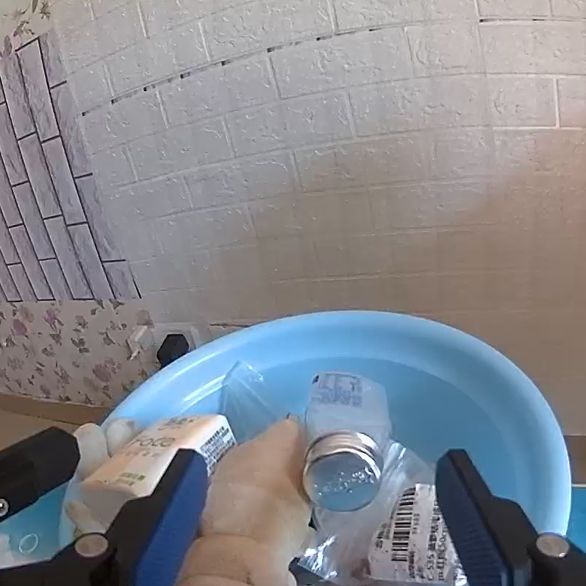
- gripper aperture needed for the metal cap at pixel <345, 463>?
- 0.031 meters.
- Which one is deeper in the image, the light blue plastic basin or the metal cap at pixel <345, 463>?
- The light blue plastic basin.
